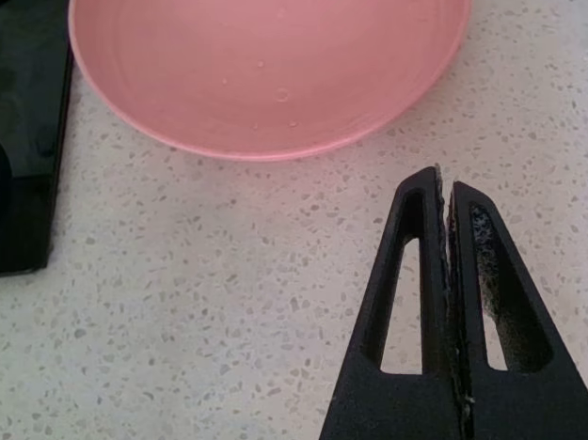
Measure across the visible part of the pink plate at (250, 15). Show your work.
Actual size: about 20.3 cm
Opposite edges: (70, 15), (468, 15)
Apparent size = 468 - 70 = 398 px
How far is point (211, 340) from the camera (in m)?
0.262
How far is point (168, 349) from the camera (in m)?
0.260
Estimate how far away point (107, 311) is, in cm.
26.7
